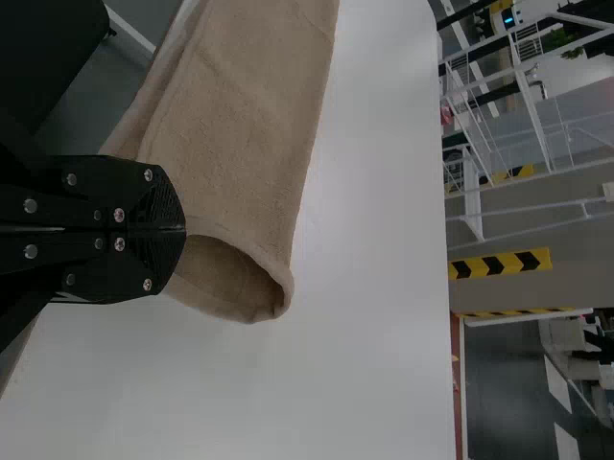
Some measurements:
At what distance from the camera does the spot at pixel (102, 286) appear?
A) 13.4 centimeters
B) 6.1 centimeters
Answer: A
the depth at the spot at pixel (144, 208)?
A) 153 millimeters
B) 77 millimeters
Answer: A
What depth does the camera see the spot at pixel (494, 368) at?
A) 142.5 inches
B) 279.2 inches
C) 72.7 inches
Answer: A
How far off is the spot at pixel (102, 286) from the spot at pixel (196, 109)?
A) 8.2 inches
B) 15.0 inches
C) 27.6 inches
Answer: A
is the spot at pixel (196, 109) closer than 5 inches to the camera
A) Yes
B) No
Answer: B
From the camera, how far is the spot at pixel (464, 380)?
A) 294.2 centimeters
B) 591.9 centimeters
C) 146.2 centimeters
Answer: A
